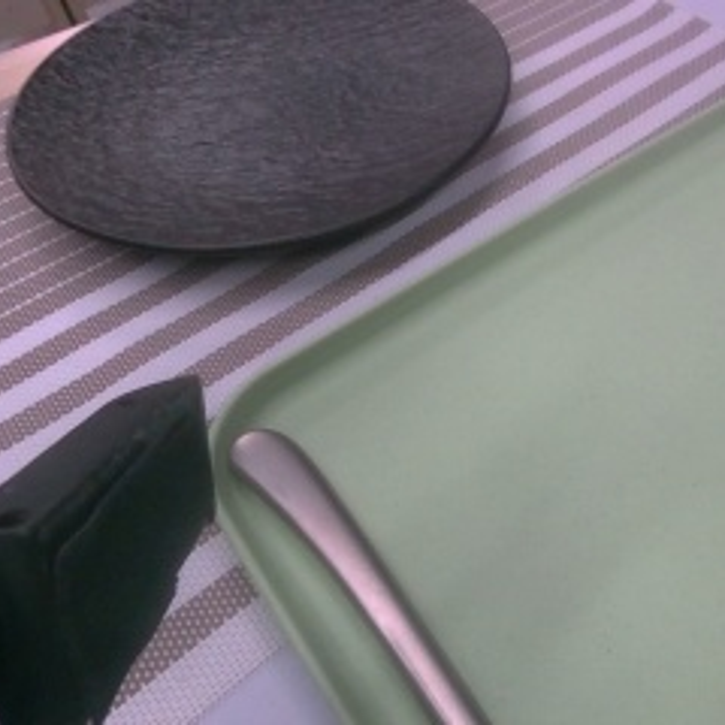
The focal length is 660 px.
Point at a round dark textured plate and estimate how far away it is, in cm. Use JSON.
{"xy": [234, 125], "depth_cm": 27.5}
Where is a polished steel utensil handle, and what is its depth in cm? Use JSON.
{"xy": [285, 475], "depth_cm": 18.8}
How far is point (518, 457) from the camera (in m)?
0.191
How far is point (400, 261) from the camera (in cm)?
24.2
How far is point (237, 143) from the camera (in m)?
0.267
